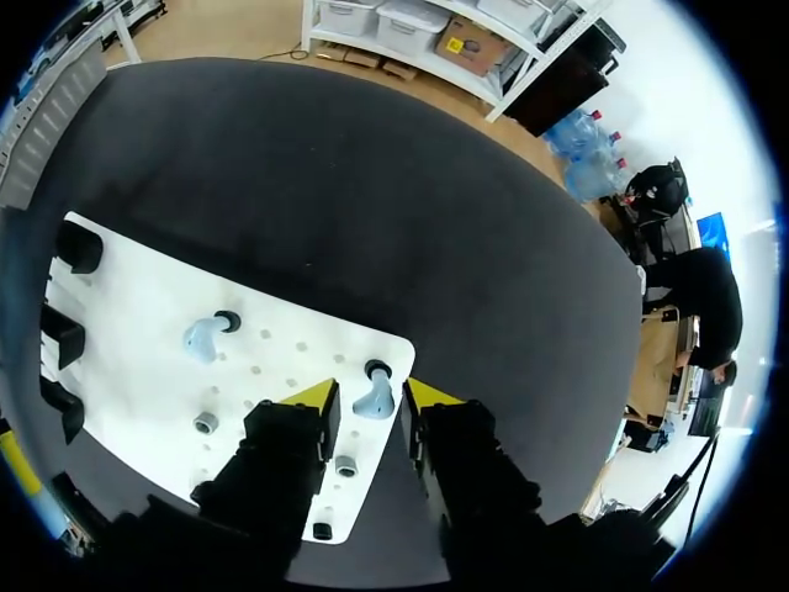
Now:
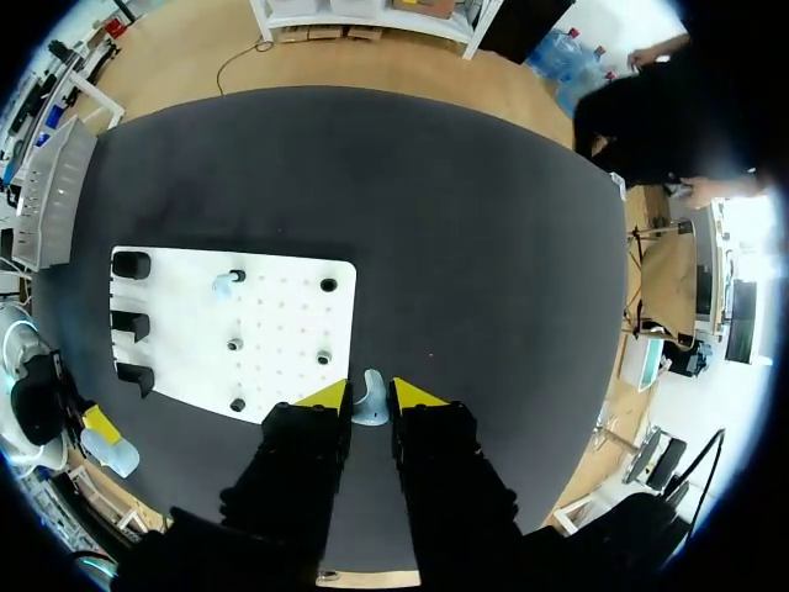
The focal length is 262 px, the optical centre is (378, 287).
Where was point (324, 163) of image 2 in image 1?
[390, 188]
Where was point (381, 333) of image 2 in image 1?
hidden
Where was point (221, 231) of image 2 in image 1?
[215, 241]
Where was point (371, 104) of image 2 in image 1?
[452, 134]
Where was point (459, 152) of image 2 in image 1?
[536, 221]
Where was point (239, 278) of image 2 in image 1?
[232, 326]
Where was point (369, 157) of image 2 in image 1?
[447, 198]
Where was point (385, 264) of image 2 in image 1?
[448, 347]
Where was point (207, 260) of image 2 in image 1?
[187, 281]
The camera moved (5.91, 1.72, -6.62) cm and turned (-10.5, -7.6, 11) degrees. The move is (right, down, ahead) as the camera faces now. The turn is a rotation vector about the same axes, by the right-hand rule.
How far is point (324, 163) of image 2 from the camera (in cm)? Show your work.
In image 1: (390, 188)
Lens distortion: too large to triangulate
Depth by eye ≈ 20.6 cm
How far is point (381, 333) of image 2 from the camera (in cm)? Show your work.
In image 1: hidden, so can't triangulate
Depth by eye ≈ 21.2 cm
